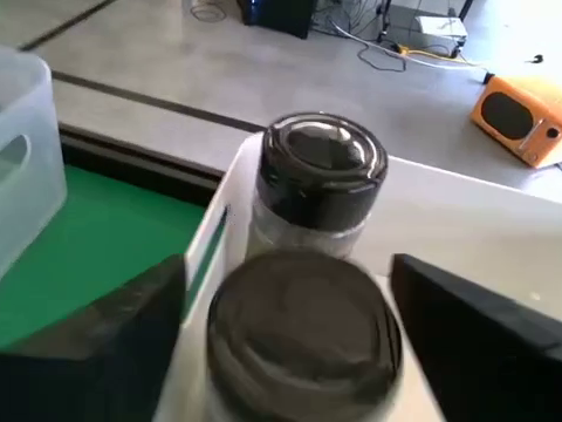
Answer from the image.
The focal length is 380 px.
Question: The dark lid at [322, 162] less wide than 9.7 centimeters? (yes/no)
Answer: yes

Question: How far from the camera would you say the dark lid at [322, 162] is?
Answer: approx. 14.0 centimeters

